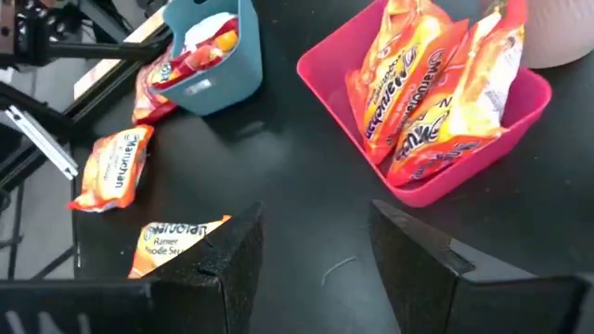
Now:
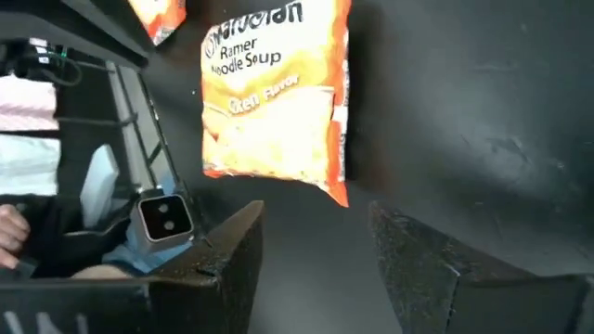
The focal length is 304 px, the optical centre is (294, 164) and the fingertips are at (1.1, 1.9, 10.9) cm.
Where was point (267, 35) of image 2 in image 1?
[185, 240]
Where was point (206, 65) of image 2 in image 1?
[142, 244]
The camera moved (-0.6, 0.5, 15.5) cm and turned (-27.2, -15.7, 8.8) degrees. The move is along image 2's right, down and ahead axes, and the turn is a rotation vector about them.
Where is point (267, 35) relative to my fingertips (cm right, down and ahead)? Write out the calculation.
Match in image 1: (185, 240)
Lens distortion: small
Without the rotation = (185, 240) rotated by (27.2, 15.7, -8.8) degrees = (275, 101)
Parallax in y = 101 - 35 = 66 px
Pixels from centre = 101 - 164 = -63 px
Depth = (focal length * move down - pixels from centre * move ahead) / parallax = (304 * 0.5 - (-63) * 15.5) / 66 = (152 - (-976.5)) / 66 = 1128.5 / 66 = 17.1 cm
Right of the camera = (x - centre x) * depth / focal length = (267 - 294) * 17.1 / 304 = -1.5 cm
Down from the camera = (y - centre y) * depth / focal length = (35 - 164) * 17.1 / 304 = -7.3 cm
From the fingertips = (right, down, depth) - fingertips = (-1.5, -7.3, 17.1) - (1.1, 1.9, 10.9) = (-2.6, -9.2, 6.2) cm
Between the fingers? no
